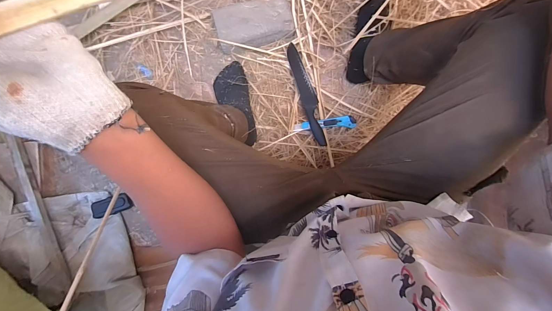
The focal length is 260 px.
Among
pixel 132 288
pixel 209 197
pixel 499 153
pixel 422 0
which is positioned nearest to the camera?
pixel 209 197

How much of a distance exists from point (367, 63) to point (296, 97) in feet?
0.653

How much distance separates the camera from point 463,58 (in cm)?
37.1

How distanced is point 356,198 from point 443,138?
15.0 centimetres

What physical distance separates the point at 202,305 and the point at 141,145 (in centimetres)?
17.4

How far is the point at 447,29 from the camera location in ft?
1.458

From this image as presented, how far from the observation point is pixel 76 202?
0.777 m

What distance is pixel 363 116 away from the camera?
2.364 feet

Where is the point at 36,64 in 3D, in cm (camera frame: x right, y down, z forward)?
(-19.2, -7.3, 20.9)

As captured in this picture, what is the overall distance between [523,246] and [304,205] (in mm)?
261

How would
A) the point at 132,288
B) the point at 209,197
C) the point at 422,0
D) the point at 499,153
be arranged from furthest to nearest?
the point at 132,288 → the point at 422,0 → the point at 499,153 → the point at 209,197

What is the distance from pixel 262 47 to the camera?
0.753 m

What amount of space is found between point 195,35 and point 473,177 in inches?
29.26

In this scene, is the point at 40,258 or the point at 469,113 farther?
the point at 40,258

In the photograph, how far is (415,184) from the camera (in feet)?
1.336

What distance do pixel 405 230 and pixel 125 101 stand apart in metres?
0.292

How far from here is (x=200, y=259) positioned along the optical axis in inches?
12.39

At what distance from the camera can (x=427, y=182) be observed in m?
0.400

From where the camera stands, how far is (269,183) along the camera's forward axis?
0.413 metres

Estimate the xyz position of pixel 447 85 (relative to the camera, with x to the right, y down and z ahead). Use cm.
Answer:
(24.6, -10.0, 38.2)

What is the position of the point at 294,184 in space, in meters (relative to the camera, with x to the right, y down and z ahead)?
(0.030, 0.046, 0.427)

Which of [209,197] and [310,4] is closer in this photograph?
[209,197]

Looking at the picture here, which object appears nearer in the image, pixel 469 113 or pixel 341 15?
pixel 469 113
